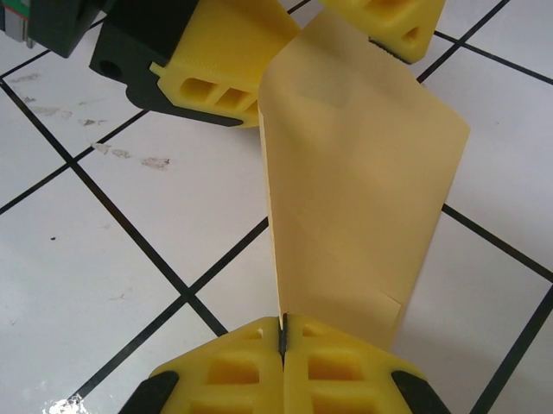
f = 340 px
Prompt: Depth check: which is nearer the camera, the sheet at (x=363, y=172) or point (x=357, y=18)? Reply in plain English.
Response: The nearer to the camera, of the sheet at (x=363, y=172) and point (x=357, y=18), is point (x=357, y=18).

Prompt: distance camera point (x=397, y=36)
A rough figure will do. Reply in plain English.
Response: Seen from the camera, point (x=397, y=36) lies at a depth of 8 centimetres.

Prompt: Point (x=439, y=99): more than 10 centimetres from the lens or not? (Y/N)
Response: Y.

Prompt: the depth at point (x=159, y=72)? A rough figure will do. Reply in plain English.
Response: Seen from the camera, point (x=159, y=72) lies at a depth of 9 centimetres.

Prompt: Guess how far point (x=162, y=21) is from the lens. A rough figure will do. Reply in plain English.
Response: The camera is separated from point (x=162, y=21) by 8 centimetres.

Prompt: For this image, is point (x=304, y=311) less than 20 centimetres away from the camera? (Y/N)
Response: Y.

